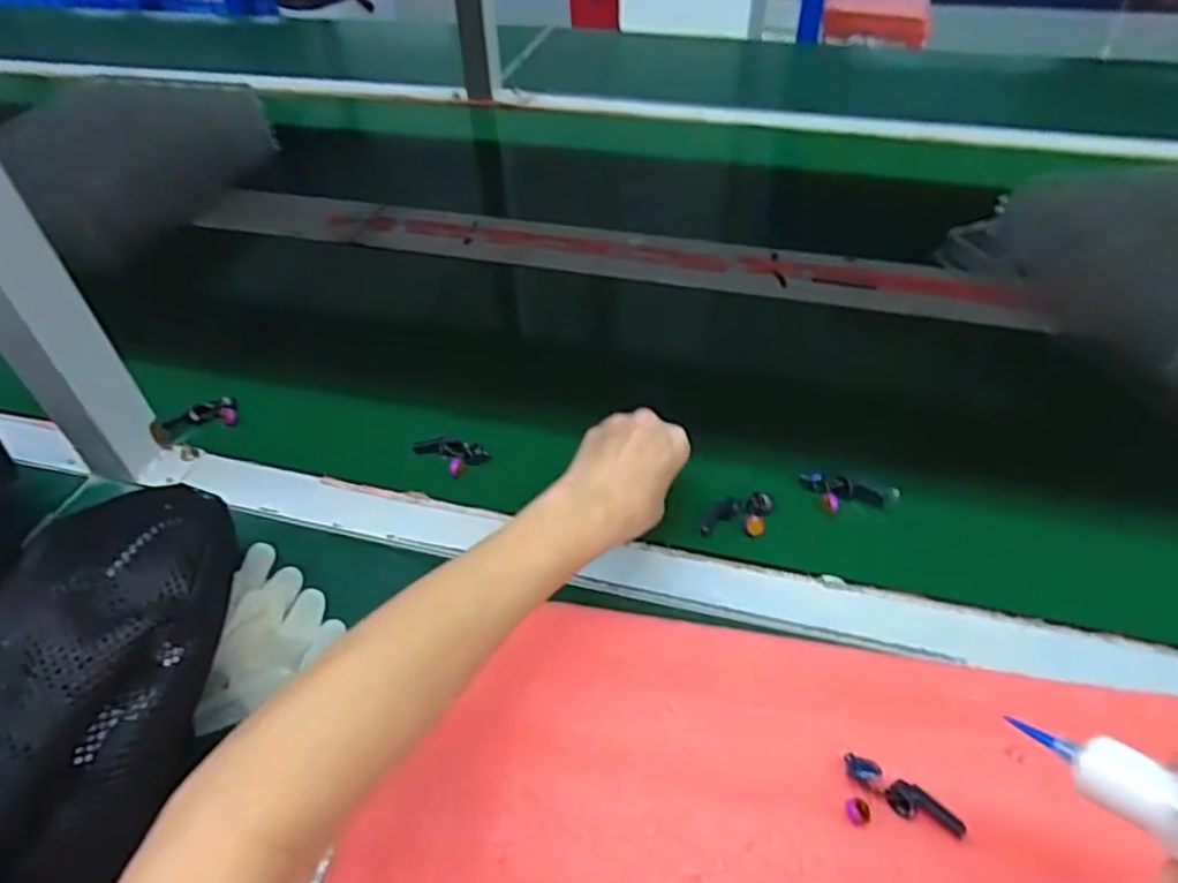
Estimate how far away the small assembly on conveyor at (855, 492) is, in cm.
49.0
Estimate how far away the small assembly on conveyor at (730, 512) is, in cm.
48.2
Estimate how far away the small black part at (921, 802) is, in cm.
34.6
